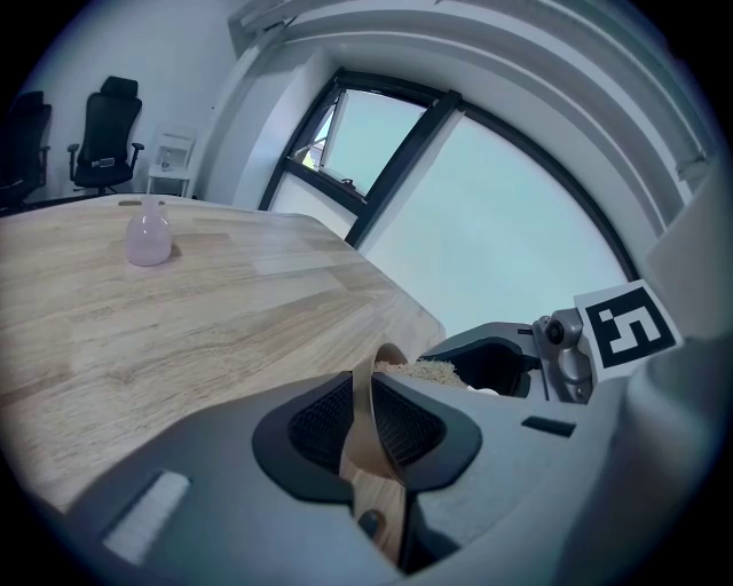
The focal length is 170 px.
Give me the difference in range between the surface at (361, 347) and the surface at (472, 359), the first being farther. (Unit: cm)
16.6 cm

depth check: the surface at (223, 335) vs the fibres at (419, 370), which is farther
The surface at (223, 335)

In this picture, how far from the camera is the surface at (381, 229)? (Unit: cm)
102.6 cm

